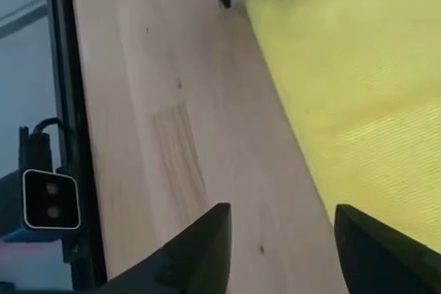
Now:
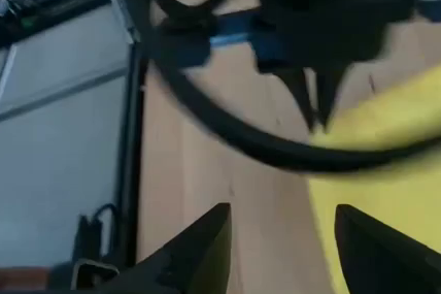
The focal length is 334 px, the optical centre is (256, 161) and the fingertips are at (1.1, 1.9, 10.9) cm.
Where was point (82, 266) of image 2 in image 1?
[30, 172]
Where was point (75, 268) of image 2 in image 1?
[23, 176]
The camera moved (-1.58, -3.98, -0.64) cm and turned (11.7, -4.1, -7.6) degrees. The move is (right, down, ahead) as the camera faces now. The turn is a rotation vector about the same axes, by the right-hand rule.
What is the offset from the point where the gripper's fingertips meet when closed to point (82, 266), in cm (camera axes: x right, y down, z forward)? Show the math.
Match in image 1: (30, 172)
Lens distortion: small
With the camera's turn undone = (30, 172) rotated by (-11.7, 4.1, 7.6) degrees = (56, 211)
Shift in y = 211 - 266 = -55 px
Pixels from centre = 211 - 161 = 50 px
Depth = (focal length * move down - pixels from centre * move ahead) / shift = (334 * (-3.98) - 50 * (-0.64)) / (-55) = (-1329.32 - (-32)) / (-55) = -1297.32 / (-55) = 23.6 cm
Right of the camera = (x - centre x) * depth / focal length = (82 - 256) * 23.6 / 334 = -12.3 cm
Down from the camera = (y - centre y) * depth / focal length = (266 - 161) * 23.6 / 334 = 7.4 cm
From the fingertips = (right, down, depth) - fingertips = (-12.3, 7.4, 23.6) - (1.1, 1.9, 10.9) = (-13.4, 5.5, 12.7) cm
Between the fingers? no
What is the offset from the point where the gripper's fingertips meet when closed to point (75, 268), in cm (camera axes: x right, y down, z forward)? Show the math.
Match in image 1: (23, 176)
Lens distortion: small
With the camera's turn undone = (23, 176) rotated by (-11.7, 4.1, 7.6) degrees = (48, 214)
Shift in y = 214 - 268 = -54 px
Pixels from centre = 214 - 161 = 53 px
Depth = (focal length * move down - pixels from centre * move ahead) / shift = (334 * (-3.98) - 53 * (-0.64)) / (-54) = (-1329.32 - (-33.92)) / (-54) = -1295.4 / (-54) = 24.0 cm
Right of the camera ≈ -13.1 cm
Down from the camera ≈ 7.8 cm
From the fingertips = (right, down, depth) - fingertips = (-13.1, 7.8, 24.0) - (1.1, 1.9, 10.9) = (-14.2, 5.9, 13.1) cm
Between the fingers? no
